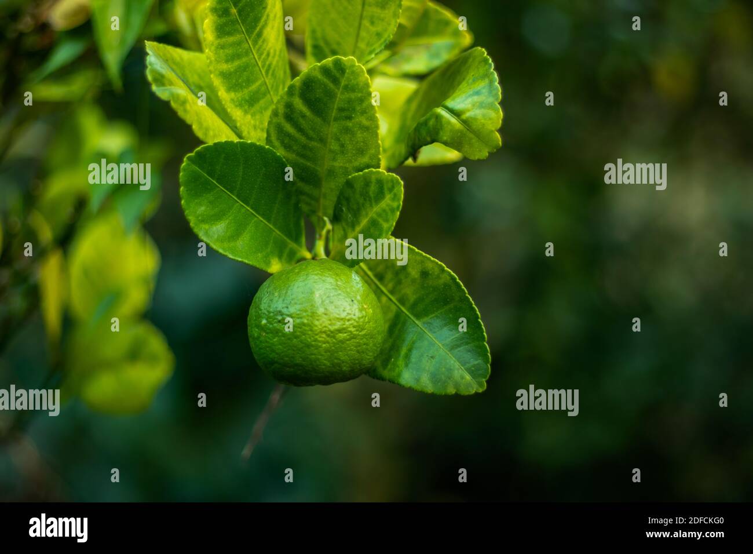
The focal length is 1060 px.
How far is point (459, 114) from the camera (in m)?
0.37
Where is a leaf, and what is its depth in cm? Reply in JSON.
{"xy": [325, 132], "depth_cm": 38.0}
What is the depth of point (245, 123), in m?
0.40
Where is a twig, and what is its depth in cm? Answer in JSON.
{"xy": [263, 420], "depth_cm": 47.3}
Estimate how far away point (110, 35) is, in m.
0.48
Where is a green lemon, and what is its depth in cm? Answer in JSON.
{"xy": [315, 325], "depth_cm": 37.4}
